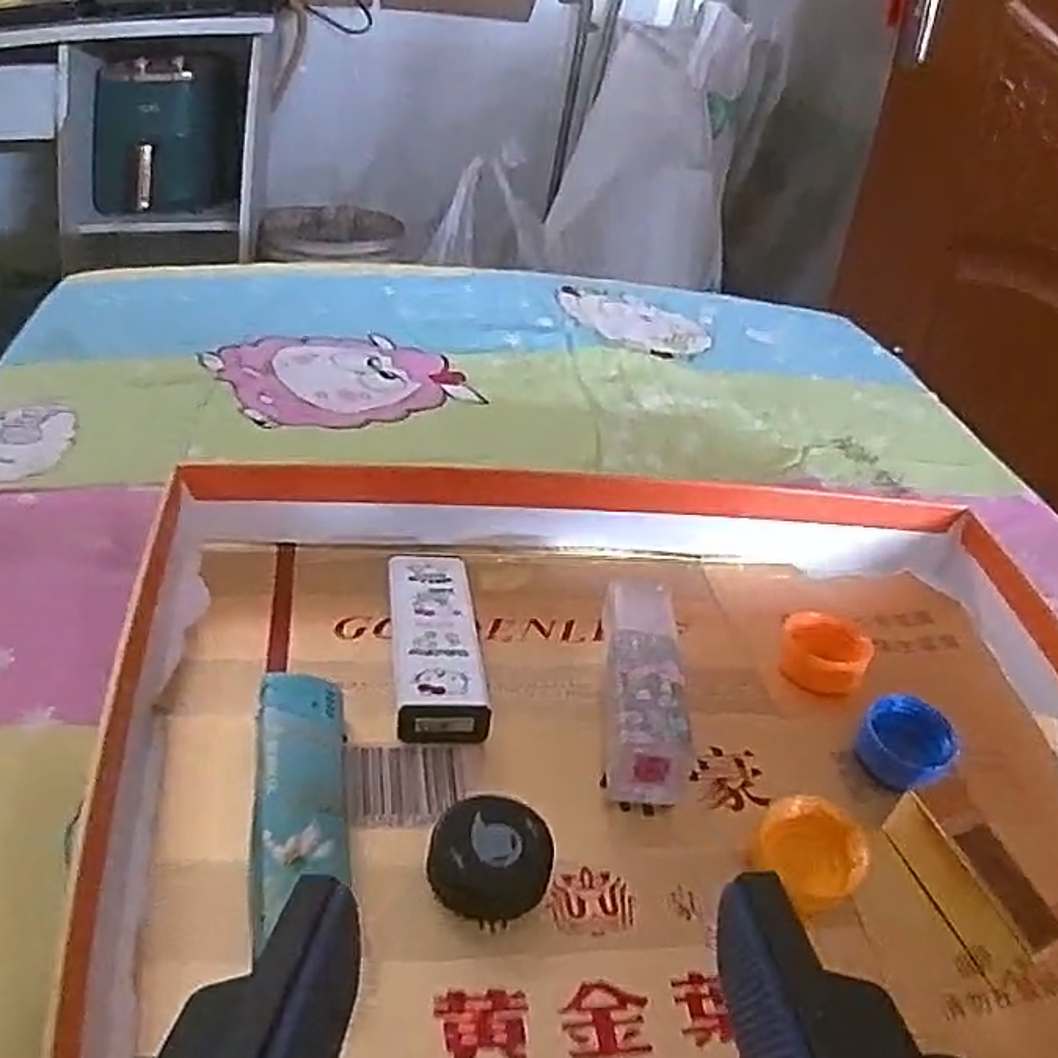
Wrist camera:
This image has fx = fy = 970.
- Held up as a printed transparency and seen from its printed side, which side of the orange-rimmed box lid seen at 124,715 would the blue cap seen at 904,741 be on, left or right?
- right
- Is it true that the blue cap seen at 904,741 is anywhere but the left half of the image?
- yes
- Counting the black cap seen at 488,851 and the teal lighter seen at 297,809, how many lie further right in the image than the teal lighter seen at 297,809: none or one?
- one
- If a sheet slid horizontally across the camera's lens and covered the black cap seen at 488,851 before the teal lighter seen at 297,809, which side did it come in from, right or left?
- right
